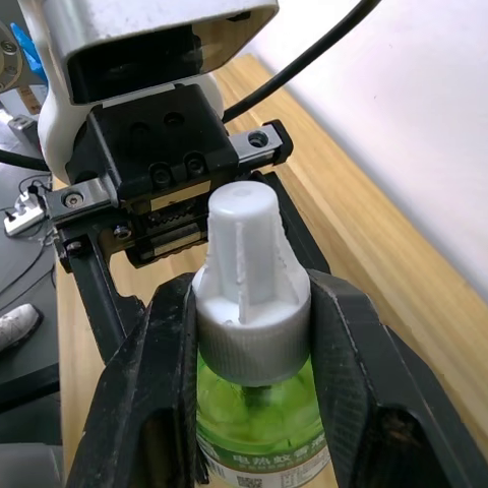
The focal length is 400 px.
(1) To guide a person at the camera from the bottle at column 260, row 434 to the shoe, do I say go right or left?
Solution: left
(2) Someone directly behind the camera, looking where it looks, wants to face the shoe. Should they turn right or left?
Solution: left
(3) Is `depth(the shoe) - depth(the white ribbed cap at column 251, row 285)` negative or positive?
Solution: positive
